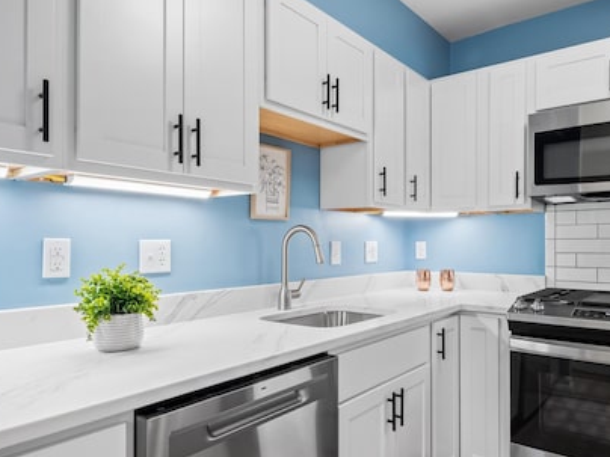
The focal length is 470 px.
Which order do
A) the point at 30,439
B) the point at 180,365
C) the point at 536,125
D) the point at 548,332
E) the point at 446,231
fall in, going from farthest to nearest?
the point at 446,231 > the point at 536,125 > the point at 548,332 > the point at 180,365 > the point at 30,439

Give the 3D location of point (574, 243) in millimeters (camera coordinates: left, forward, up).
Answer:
(-1542, 2576, -87)

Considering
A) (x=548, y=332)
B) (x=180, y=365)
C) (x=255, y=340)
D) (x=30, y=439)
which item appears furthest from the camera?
(x=548, y=332)

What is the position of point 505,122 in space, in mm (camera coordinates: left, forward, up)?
(-1107, 2561, 579)

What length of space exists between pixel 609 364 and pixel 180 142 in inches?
72.2

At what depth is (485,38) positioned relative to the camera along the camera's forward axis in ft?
10.8

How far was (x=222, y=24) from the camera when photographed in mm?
1644

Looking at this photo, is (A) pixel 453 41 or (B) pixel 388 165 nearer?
(B) pixel 388 165

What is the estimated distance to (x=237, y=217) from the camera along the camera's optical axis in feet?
6.78

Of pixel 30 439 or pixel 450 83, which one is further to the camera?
pixel 450 83

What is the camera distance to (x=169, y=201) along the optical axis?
1.82 meters

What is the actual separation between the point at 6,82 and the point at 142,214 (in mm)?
648

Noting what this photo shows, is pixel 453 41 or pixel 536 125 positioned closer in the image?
pixel 536 125

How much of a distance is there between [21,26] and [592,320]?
2123 millimetres

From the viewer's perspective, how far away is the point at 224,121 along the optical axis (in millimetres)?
1625

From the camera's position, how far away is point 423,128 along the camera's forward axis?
2797mm

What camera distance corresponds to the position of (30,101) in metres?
1.19

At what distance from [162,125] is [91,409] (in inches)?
33.5

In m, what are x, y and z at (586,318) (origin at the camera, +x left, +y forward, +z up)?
(-1.17, 1.84, -0.38)

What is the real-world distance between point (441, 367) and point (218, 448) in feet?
4.48

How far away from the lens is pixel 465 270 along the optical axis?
2996 mm

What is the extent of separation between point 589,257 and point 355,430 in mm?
1784

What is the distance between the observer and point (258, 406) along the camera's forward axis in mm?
1236
